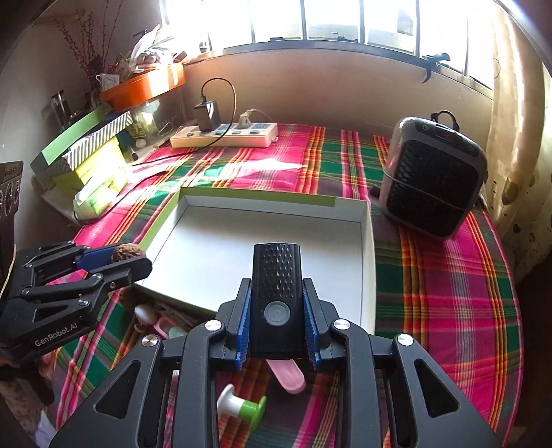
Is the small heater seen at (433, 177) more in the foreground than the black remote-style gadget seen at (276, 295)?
No.
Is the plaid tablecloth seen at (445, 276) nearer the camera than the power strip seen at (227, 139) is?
Yes.
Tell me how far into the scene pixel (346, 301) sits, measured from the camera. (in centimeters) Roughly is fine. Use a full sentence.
The distance from the camera to pixel (346, 301) is 18 centimeters.
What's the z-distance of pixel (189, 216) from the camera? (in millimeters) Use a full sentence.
Pixel (189, 216) sits 272 millimeters from the camera.
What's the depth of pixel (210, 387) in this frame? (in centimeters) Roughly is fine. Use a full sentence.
Pixel (210, 387) has a depth from the camera of 5 centimeters.
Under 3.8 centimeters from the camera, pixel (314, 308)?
No.
